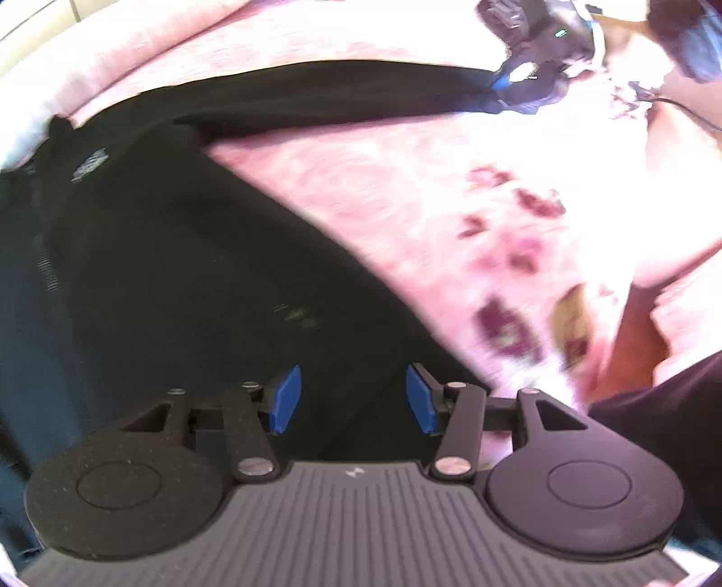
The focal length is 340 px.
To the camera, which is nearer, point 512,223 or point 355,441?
point 355,441

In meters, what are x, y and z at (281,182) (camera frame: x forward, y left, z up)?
(0.284, 0.070, 0.103)

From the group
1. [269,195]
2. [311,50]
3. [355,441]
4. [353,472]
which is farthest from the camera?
[311,50]

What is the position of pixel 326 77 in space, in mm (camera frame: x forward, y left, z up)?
(353, 42, 273)

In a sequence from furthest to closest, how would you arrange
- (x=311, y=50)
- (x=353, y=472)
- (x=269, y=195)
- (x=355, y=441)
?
(x=311, y=50)
(x=269, y=195)
(x=355, y=441)
(x=353, y=472)

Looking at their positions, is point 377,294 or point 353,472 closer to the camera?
point 353,472

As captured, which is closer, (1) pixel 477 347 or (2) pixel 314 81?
(1) pixel 477 347

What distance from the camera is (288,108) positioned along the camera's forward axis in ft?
1.055

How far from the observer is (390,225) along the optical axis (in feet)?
0.859

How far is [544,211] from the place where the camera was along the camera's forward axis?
0.279 m

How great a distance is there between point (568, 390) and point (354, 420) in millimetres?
160

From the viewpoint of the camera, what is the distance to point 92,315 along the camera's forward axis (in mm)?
215

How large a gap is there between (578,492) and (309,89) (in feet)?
1.382

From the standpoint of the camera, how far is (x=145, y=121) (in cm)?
31.6

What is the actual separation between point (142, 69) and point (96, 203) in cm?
39.1

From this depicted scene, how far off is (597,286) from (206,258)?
0.328 metres

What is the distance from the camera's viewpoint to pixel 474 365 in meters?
0.215

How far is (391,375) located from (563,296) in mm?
160

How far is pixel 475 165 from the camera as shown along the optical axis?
0.980 ft

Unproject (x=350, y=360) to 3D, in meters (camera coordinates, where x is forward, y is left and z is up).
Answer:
(0.208, 0.006, -0.039)

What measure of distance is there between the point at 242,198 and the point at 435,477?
25.9 cm

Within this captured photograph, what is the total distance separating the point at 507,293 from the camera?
24.1 centimetres

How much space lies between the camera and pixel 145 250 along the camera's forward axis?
0.784 ft
